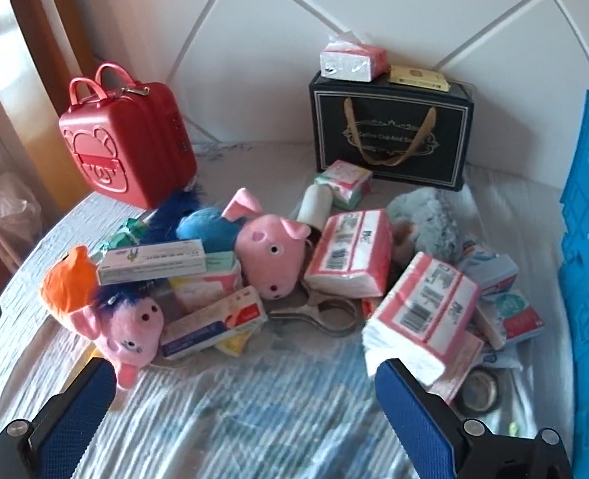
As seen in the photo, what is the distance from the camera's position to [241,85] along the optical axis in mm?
630

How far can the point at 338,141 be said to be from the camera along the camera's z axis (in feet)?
1.739

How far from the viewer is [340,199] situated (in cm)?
48.7

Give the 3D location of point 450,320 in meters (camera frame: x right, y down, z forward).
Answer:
(0.149, 0.071, 0.264)

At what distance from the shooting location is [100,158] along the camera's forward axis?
0.489m

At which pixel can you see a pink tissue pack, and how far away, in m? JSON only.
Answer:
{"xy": [421, 313], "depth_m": 0.270}

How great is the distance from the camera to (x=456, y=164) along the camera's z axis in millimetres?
489

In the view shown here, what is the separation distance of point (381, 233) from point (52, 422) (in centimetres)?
36.0

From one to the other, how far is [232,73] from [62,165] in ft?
1.961

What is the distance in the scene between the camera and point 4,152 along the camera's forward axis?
0.993m

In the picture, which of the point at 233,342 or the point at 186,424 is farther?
the point at 233,342

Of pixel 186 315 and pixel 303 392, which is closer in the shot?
pixel 303 392

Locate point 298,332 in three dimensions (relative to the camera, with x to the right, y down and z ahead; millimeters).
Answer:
(6, 108, 358)

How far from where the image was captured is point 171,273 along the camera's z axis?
0.304 m

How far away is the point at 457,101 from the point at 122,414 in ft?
2.074

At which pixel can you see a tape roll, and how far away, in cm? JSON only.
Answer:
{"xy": [477, 390], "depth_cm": 26.7}

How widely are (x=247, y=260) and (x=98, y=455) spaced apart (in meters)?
0.298

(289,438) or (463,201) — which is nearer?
(289,438)

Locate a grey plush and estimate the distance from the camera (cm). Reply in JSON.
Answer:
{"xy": [426, 226], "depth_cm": 35.7}

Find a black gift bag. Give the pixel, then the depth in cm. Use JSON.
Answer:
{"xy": [391, 134], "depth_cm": 48.8}

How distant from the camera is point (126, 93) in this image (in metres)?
0.421
